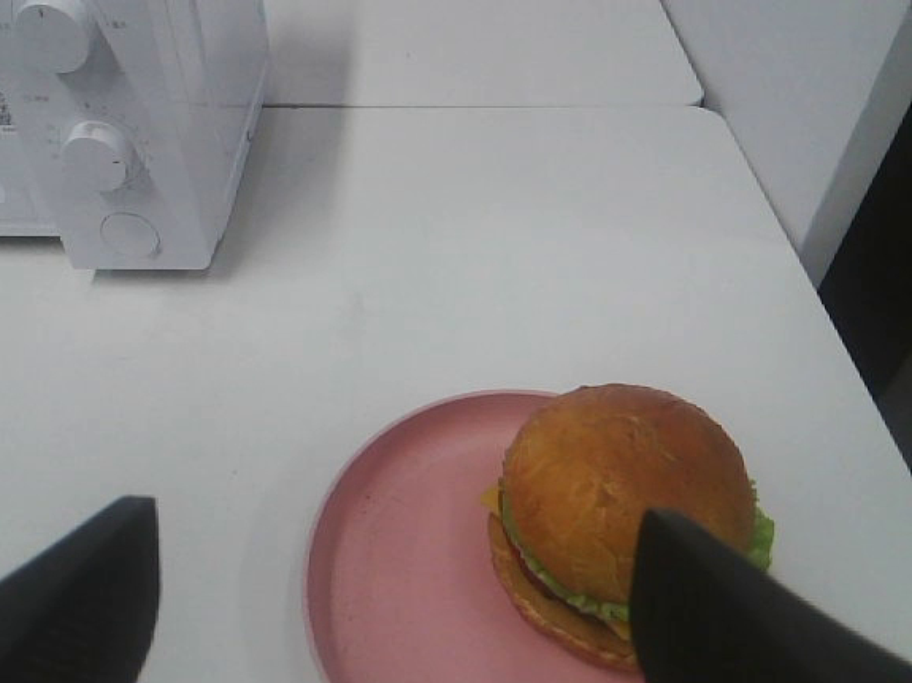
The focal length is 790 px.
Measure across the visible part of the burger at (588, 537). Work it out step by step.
True size: about 11.5 cm
Endpoints: (511, 598), (725, 432)
Apparent size = sqrt((725 - 511)^2 + (598 - 432)^2) = 271 px
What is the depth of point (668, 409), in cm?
32.3
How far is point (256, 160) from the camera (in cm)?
64.8
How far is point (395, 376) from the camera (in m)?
0.48
